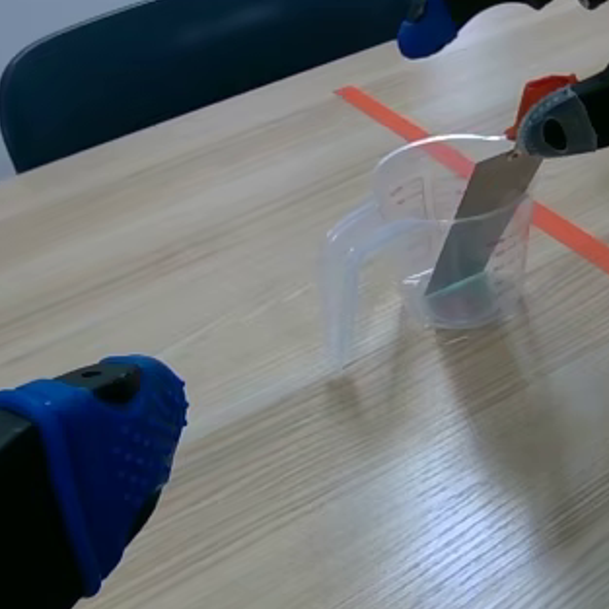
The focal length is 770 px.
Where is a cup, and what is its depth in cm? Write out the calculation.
Pixel: (411, 226)
Endpoints: (323, 271), (530, 209)
Span in the image = sqrt((530 - 323)^2 + (271 - 209)^2) = 216 px
Actual span ≈ 11.4 cm
Distance = focal length * actual span / span in the image = 770 * 11.4 / 216 = 40.6 cm
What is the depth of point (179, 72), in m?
0.732
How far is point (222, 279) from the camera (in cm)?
51.2
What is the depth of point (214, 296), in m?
0.500
